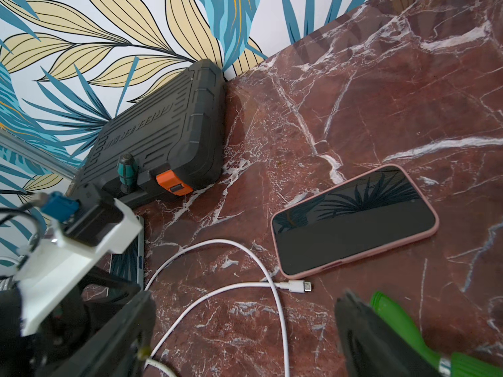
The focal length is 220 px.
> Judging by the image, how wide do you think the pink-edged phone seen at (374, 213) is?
That'd be about 7.6 centimetres.
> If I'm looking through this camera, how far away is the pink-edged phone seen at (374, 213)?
Maybe 22.0 centimetres.
